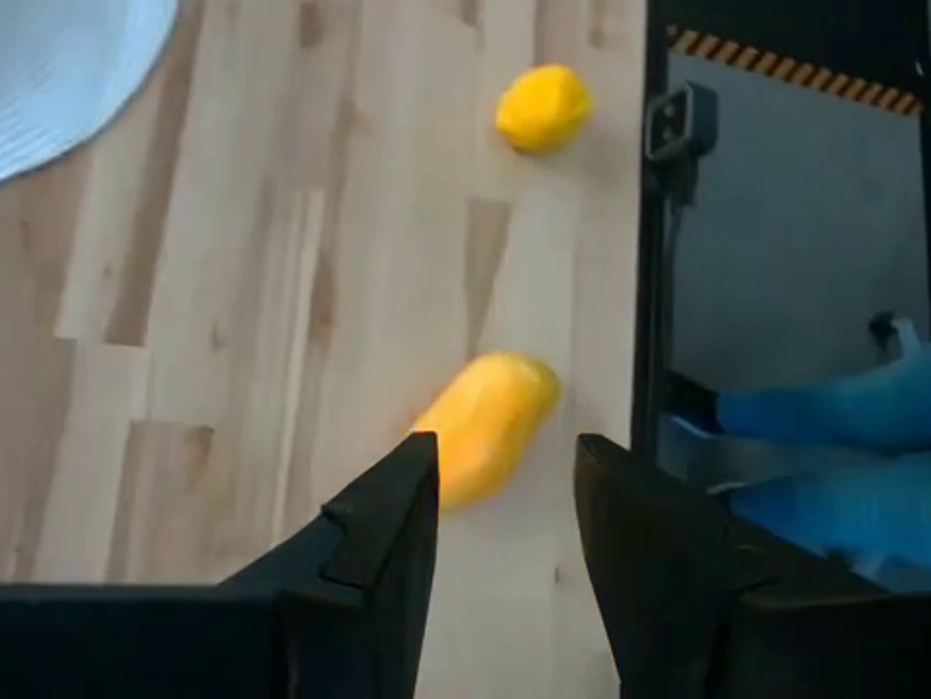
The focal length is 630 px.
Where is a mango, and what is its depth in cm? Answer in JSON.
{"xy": [480, 422], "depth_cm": 34.5}
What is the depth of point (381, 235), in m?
0.398
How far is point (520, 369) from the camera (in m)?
0.360
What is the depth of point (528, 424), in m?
0.359
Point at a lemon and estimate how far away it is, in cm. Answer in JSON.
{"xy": [544, 107], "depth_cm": 40.1}
